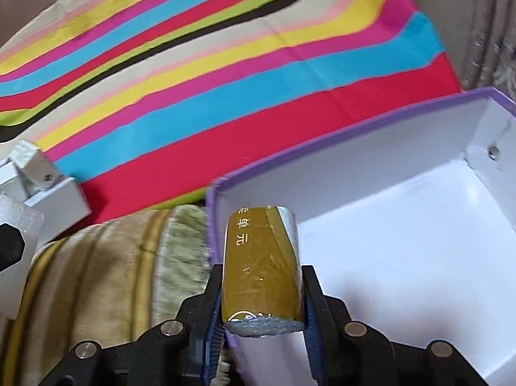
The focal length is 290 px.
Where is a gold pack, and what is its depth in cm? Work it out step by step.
Location: (259, 262)
Edge pixels: (223, 273), (300, 269)
Size in the image = sqrt((300 - 223)**2 + (273 - 269)**2) = 77 px
Actual size ~ 2.7 cm
Depth = focal length * actual size / size in the image = 290 * 2.7 / 77 = 10.2 cm
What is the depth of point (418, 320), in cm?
22.1
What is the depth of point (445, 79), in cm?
24.2
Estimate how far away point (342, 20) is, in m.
0.337
